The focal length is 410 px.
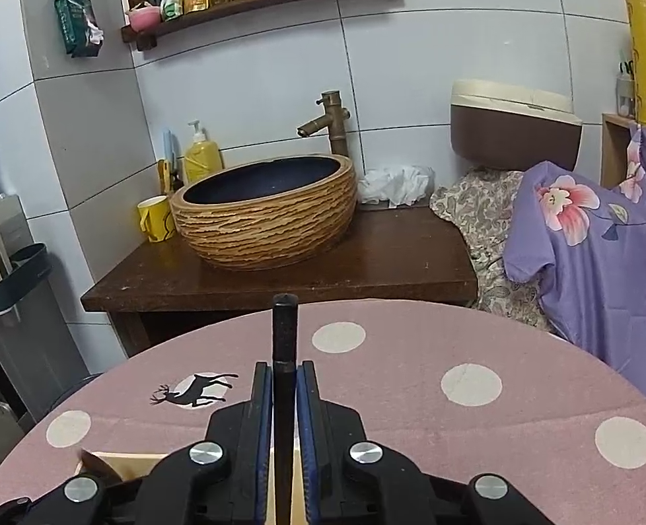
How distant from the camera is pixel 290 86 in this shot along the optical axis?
3.159 ft

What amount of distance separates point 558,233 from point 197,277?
65.1 centimetres

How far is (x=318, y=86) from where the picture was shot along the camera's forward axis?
0.956 m

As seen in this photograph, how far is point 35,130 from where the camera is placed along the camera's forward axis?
66.9cm

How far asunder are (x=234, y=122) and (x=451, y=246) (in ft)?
2.129

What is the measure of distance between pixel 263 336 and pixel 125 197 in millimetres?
631

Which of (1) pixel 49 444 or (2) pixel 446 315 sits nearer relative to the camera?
(1) pixel 49 444

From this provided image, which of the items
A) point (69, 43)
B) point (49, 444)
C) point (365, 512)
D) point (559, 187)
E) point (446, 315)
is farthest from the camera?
point (69, 43)

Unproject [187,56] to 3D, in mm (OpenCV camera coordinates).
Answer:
(-350, -558, 948)

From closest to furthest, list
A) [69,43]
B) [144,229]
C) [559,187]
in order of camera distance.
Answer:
[559,187] < [69,43] < [144,229]

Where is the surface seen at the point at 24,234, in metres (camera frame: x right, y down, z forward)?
(-0.700, -0.070, 0.769)

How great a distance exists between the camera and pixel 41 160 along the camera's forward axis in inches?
27.49

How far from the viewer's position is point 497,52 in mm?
851

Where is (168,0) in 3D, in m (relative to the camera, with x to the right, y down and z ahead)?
(-0.364, -0.655, 0.799)

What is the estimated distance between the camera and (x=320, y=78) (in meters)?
0.944

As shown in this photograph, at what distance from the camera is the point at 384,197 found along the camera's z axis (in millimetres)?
969

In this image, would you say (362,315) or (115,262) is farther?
(115,262)

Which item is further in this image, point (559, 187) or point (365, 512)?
point (559, 187)

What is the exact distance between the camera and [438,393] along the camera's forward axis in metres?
0.416

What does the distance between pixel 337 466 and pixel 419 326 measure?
1.548ft

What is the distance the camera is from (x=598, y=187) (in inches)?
23.36

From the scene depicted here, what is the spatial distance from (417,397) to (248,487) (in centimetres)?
38.0

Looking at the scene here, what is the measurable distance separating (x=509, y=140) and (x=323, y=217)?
1.338 ft
